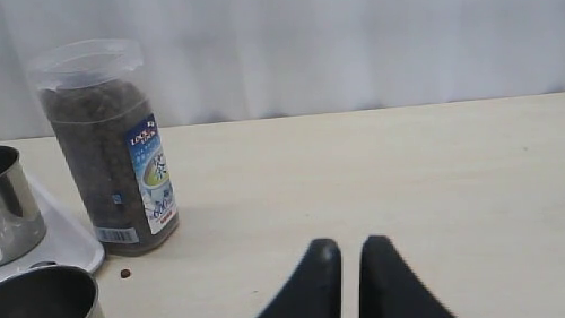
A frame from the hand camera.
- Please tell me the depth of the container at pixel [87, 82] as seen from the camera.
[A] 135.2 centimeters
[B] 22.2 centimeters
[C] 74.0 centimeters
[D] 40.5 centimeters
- D
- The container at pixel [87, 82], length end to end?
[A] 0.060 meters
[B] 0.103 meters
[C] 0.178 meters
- C
